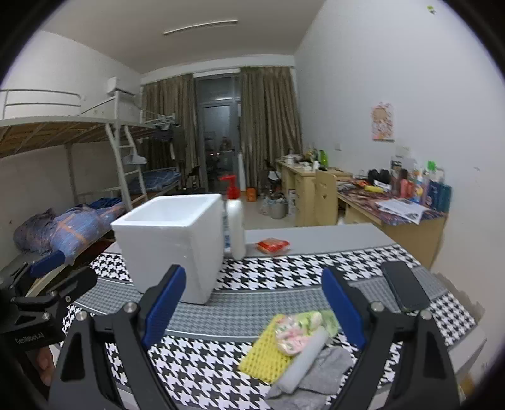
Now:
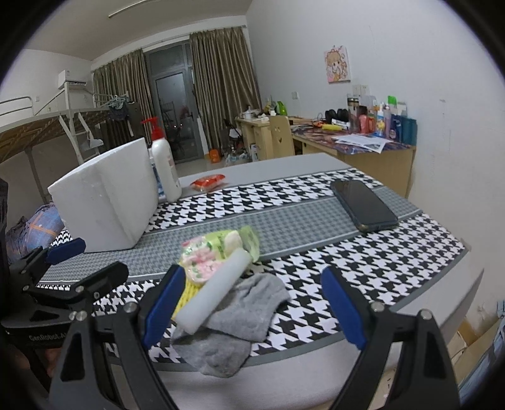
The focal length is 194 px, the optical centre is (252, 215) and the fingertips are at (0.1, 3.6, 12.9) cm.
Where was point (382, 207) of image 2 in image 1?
[418, 289]
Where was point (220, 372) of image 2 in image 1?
out of view
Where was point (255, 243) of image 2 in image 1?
[334, 324]
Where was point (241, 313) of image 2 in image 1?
[322, 376]
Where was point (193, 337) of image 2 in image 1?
[286, 394]
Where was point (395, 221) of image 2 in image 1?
[427, 303]
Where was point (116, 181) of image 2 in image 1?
[200, 244]
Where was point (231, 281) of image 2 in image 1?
[316, 354]
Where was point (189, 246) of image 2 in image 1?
[284, 324]
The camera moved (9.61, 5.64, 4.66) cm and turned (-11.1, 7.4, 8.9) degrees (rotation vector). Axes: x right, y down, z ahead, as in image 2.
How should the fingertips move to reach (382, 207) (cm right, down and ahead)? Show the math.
Same point in image 1: (418, 289)
Lens distortion: too large to triangulate
Depth ≈ 26.3 cm
Right of the camera ≈ 21.0 cm
Down from the camera ≈ -1.2 cm
Offset = (right, down, depth) - fingertips = (21.0, -1.2, 26.3) - (0.1, 3.6, 12.9) = (20.9, -4.8, 13.4) cm
Would the fingertips close on that exact spot? no
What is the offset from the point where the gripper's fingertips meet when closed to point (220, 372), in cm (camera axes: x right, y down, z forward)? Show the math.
Same point in image 1: out of view, so can't triangulate
Depth ≈ 11.5 cm
Right of the camera ≈ -2.6 cm
Down from the camera ≈ 12.5 cm
Offset = (right, down, depth) - fingertips = (-2.6, 12.5, 11.5) - (0.1, 3.6, 12.9) = (-2.7, 8.9, -1.4) cm
Would the fingertips close on that exact spot? no
